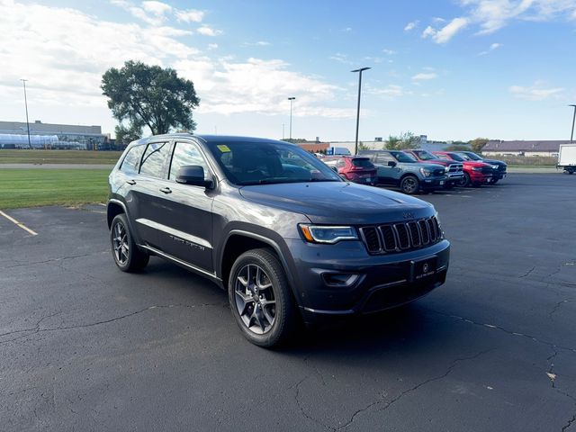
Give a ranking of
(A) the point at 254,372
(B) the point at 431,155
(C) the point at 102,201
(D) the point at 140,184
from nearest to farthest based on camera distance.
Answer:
(A) the point at 254,372, (D) the point at 140,184, (C) the point at 102,201, (B) the point at 431,155

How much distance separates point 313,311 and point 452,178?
17691 mm

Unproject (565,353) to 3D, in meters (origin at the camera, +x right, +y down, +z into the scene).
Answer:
(2.34, 1.15, 3.55)

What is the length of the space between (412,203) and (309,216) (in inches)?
42.4

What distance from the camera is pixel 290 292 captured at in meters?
3.32

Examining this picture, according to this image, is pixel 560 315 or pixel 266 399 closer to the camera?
pixel 266 399

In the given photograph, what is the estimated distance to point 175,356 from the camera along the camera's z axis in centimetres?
344

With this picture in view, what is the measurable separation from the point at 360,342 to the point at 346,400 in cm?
90

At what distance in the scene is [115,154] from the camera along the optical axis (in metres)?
58.5

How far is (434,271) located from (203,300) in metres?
2.52

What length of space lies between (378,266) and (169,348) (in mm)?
1891

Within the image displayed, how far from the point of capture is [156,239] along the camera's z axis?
193 inches

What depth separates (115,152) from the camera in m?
63.6

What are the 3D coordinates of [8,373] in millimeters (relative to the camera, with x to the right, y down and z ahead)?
(-2086, 1179, 3146)

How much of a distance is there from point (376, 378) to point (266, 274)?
116 cm

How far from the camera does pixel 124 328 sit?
157 inches

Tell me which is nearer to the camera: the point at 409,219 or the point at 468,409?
the point at 468,409

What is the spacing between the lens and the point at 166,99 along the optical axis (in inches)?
2372

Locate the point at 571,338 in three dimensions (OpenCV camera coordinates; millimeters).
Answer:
(2578, 1116, 3828)

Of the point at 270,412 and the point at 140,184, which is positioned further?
the point at 140,184

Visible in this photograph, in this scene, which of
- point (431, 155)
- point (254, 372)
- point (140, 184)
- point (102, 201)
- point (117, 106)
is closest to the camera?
point (254, 372)

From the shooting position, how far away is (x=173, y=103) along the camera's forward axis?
60.8 meters

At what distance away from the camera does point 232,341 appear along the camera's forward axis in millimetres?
3727
